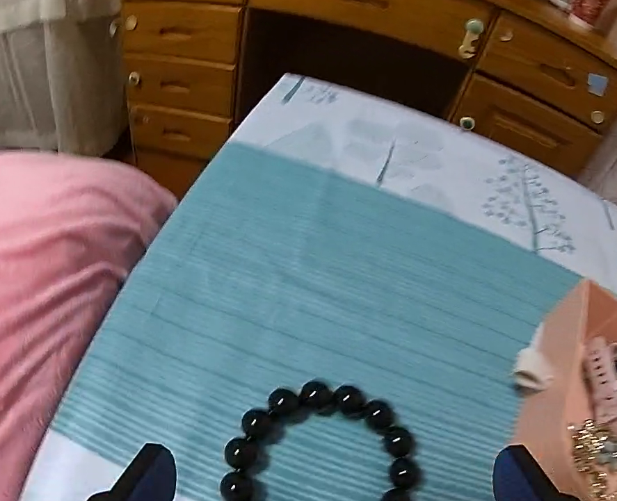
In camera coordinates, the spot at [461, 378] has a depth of 21 cm.
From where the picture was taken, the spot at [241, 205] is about 27 cm away.
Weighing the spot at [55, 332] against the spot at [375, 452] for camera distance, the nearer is the spot at [375, 452].
